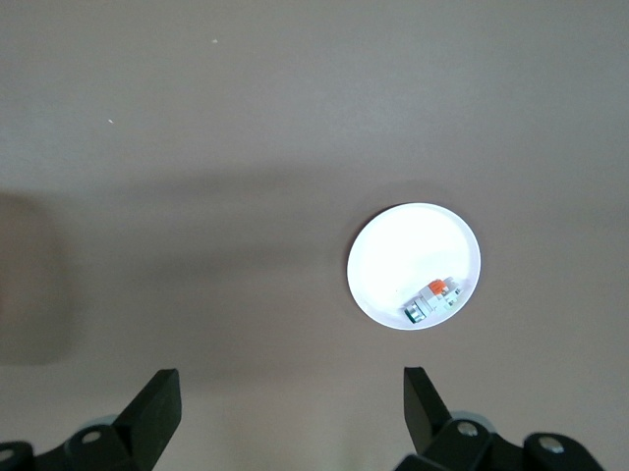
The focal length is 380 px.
Test item: indicate whether the pink plate at column 394, row 256 is located left or right of the gripper. right
By how much should the gripper move forward to bring its tips level with the pink plate at column 394, row 256 (inches)? Roughly is fine. 14
